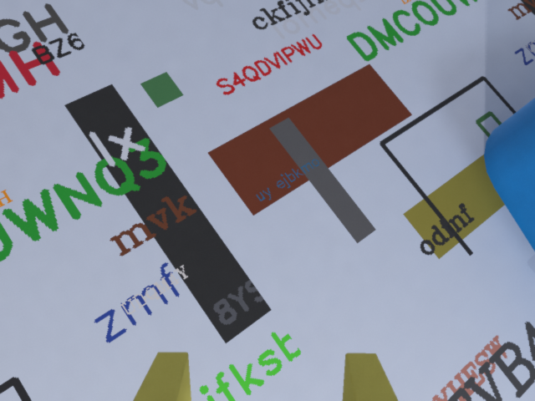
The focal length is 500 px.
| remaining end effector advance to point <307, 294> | 17.0 cm |
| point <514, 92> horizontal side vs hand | right |
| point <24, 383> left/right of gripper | left |
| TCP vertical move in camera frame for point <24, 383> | down |
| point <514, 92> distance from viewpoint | 41.3 cm |
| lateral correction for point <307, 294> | right |
